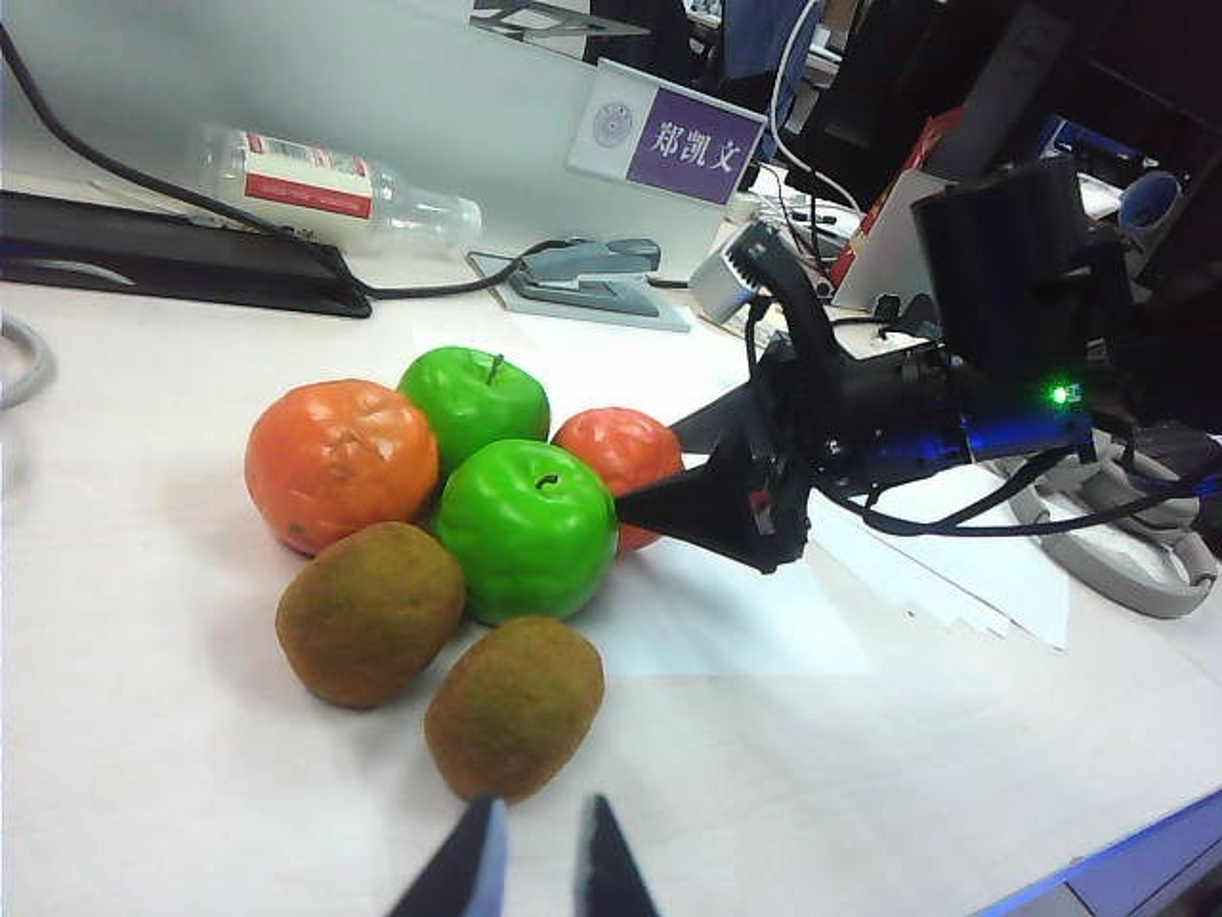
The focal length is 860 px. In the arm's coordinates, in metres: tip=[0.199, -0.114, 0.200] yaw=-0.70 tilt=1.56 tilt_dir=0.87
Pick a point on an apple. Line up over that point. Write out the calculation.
Apple: pixel (527, 524)
Going straight down, the gripper lands: below the picture
Gap right in the picture ≈ 0.002 m
Gap up in the picture ≈ 0.221 m
Picture right, in the arm's axes = (cos(yaw), sin(yaw)) = (cos(-0.70), sin(-0.70)) = (0.765, -0.644)
Picture up, in the arm's axes = (-sin(yaw), cos(yaw)) = (0.644, 0.765)
Move = gap right · picture right + gap up · picture up = 0.002 · (0.765, -0.644) + 0.221 · (0.644, 0.765) = (0.144, 0.168) m
New position = tip + move = (0.199, -0.114) + (0.144, 0.168) = (0.343, 0.054) m
Distance to move = √(0.144² + 0.168²) = 0.221 m
Lined up before moving (within 0.02 m)? 0.221 ≥ 0.02, so no
